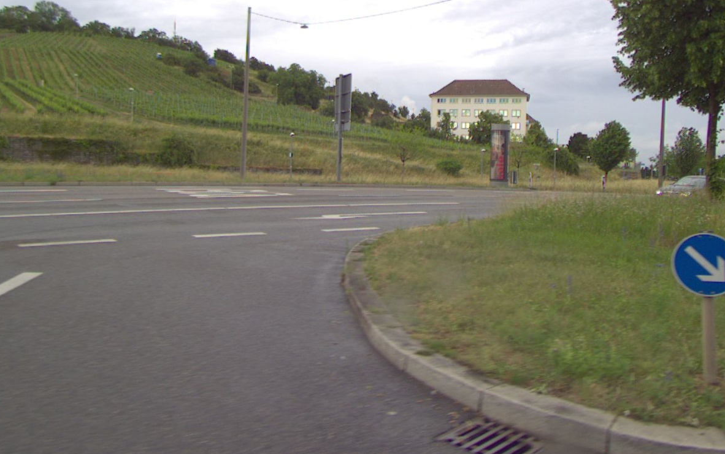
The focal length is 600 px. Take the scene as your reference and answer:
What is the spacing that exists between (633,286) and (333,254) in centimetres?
440

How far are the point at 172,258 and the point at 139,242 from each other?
168 cm

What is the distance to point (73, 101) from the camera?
68.8m

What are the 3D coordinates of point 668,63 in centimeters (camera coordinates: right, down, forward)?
(755, -388, 1492)

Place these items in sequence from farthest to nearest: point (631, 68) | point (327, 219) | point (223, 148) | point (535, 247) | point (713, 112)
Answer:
point (223, 148) → point (631, 68) → point (713, 112) → point (327, 219) → point (535, 247)

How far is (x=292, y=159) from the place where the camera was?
59.8 m

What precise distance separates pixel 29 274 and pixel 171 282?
1702 mm

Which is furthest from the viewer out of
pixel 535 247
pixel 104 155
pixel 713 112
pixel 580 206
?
pixel 104 155

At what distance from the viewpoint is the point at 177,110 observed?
3021 inches

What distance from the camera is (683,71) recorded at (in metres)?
14.6

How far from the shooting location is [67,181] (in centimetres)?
2197

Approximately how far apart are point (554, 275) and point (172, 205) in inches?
418

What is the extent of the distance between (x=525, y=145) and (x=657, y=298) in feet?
177

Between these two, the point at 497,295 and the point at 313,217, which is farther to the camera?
the point at 313,217

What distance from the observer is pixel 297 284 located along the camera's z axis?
741cm

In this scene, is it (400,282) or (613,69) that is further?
(613,69)

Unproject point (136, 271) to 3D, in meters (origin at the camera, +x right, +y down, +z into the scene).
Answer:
(-2.89, 0.54, 7.67)

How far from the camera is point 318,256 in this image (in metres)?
9.57

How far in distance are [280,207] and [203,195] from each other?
3.38 m

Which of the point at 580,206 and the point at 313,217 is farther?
the point at 313,217

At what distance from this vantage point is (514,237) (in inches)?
413

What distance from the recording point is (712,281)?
424 cm

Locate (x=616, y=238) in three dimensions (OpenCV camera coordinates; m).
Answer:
(4.50, 0.18, 10.92)
